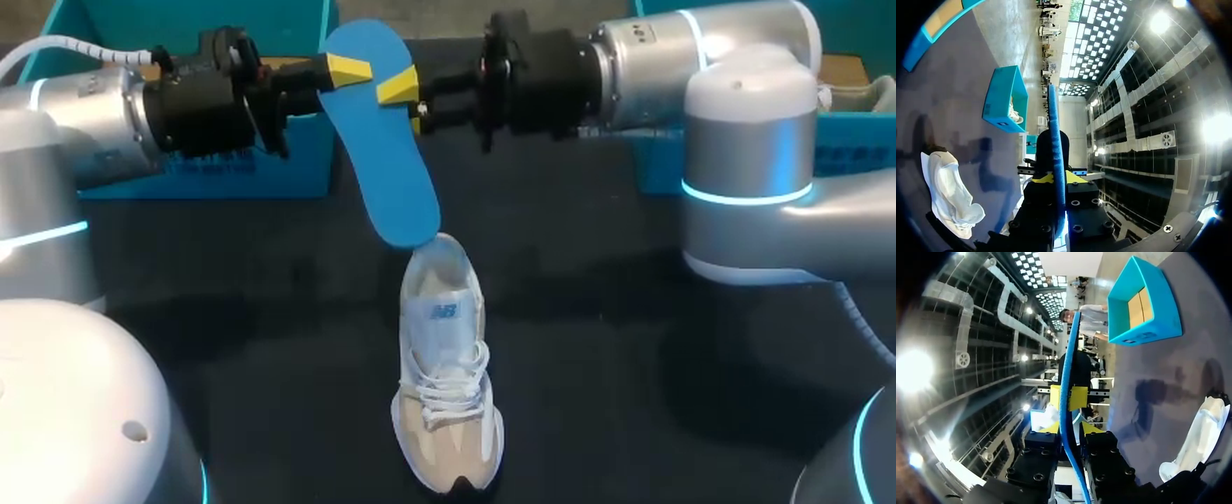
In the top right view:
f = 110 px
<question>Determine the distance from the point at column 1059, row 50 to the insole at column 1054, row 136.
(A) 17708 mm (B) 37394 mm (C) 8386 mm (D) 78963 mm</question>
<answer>(C) 8386 mm</answer>
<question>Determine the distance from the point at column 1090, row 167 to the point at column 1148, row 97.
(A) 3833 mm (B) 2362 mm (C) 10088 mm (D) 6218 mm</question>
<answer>(D) 6218 mm</answer>
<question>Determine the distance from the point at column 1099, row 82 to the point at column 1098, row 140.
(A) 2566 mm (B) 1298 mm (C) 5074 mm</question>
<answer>(C) 5074 mm</answer>
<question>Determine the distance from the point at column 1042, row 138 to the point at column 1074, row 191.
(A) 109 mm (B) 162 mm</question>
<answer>(B) 162 mm</answer>
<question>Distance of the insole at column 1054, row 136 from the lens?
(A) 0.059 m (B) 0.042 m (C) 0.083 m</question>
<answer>(C) 0.083 m</answer>
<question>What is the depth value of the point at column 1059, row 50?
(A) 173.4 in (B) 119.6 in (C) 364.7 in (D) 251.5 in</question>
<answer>(D) 251.5 in</answer>
